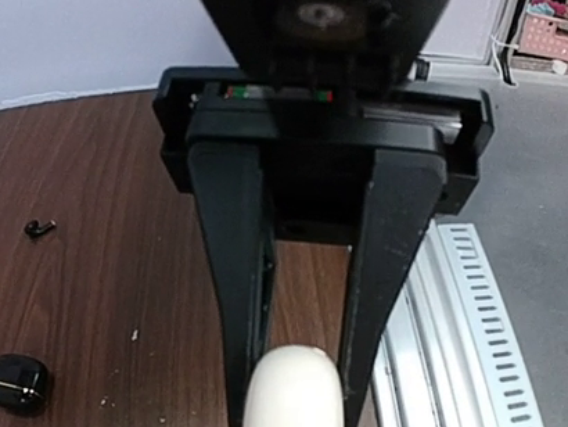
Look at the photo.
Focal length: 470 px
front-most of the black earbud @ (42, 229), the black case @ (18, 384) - the black case
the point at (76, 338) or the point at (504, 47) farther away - the point at (504, 47)
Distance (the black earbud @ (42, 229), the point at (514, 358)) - 17.8 inches
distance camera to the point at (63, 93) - 24.9 inches
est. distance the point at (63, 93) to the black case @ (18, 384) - 18.7 inches
